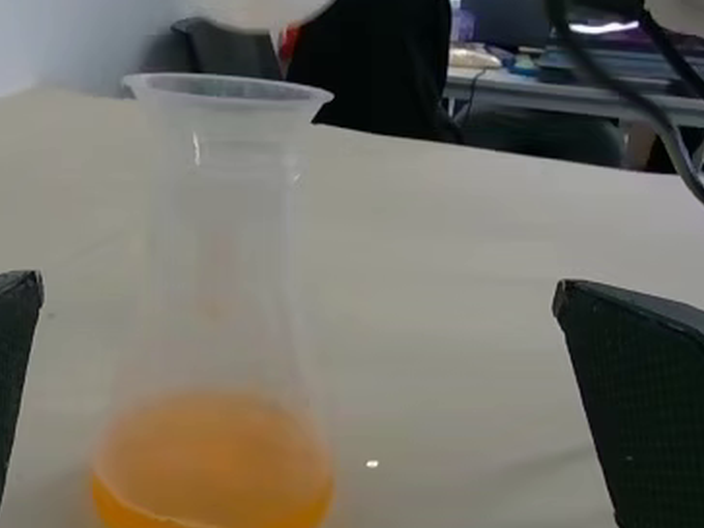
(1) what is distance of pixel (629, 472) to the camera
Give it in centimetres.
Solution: around 8.8 cm
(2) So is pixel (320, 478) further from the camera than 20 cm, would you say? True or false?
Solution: true
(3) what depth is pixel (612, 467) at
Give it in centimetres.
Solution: around 9.3 cm
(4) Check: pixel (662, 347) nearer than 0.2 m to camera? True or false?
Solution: true
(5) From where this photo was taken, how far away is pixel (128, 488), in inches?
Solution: around 10.4 in
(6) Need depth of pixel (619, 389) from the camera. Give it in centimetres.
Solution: around 9.1 cm
